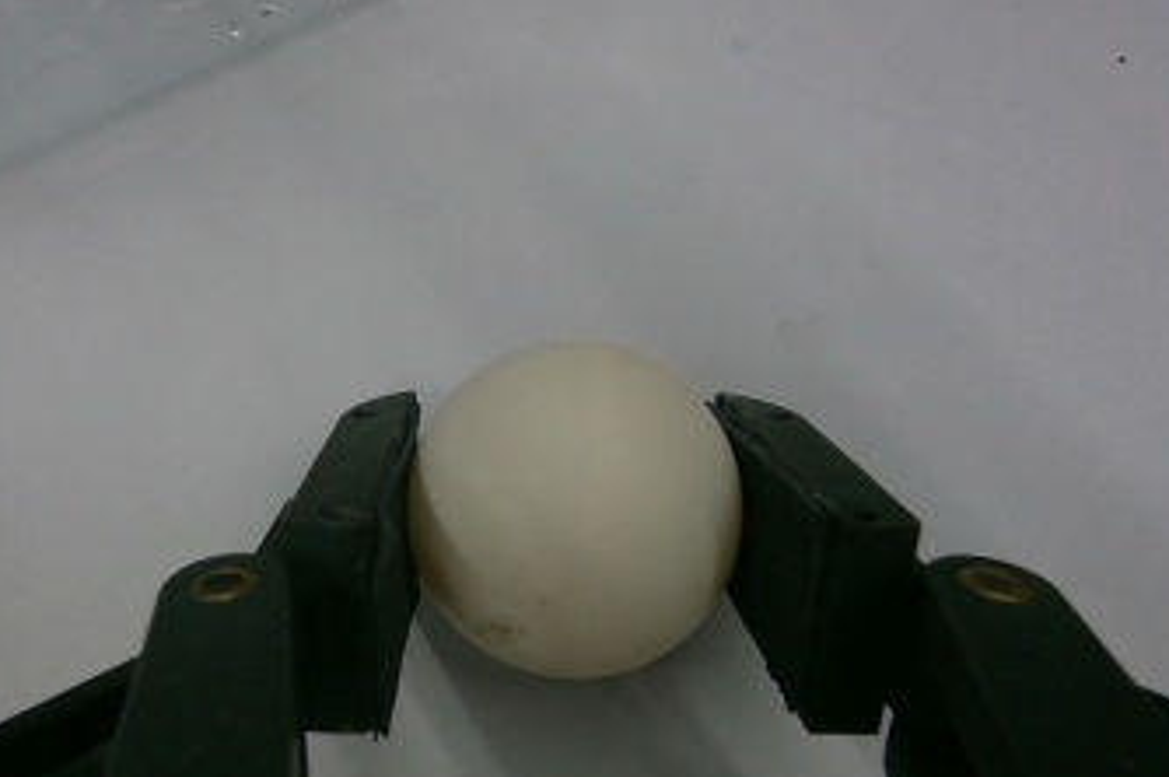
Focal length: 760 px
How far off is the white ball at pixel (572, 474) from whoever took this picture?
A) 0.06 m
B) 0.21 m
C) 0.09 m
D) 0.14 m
A)

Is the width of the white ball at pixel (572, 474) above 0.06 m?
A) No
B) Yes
A)

